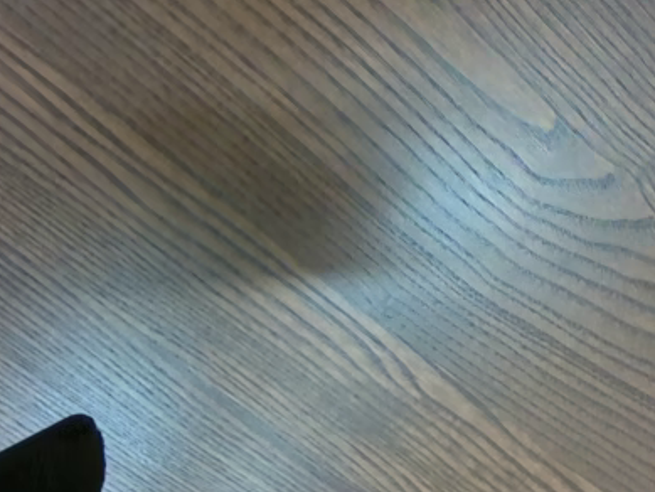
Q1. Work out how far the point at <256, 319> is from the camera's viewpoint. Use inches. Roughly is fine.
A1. 10in

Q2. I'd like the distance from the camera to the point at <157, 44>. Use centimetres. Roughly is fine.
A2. 22cm

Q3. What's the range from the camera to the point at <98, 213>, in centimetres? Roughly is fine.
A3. 24cm

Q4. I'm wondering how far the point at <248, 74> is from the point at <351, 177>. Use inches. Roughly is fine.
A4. 2in

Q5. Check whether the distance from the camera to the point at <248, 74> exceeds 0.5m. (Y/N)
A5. N

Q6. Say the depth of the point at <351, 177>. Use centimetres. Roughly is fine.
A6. 24cm

